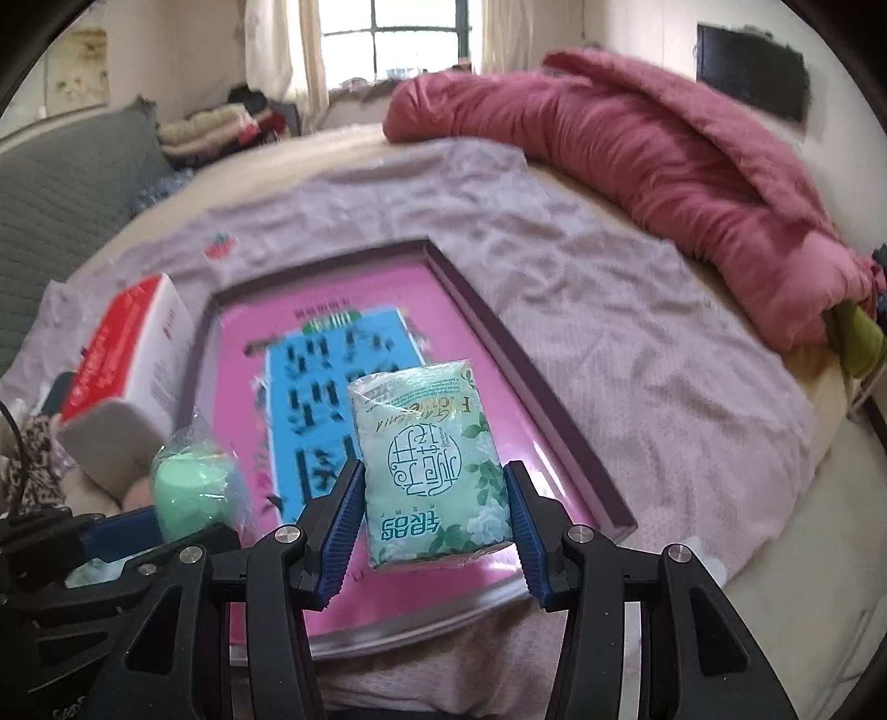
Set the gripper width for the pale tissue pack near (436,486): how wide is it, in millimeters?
44 millimeters
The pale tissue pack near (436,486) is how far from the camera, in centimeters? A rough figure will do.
11 centimeters
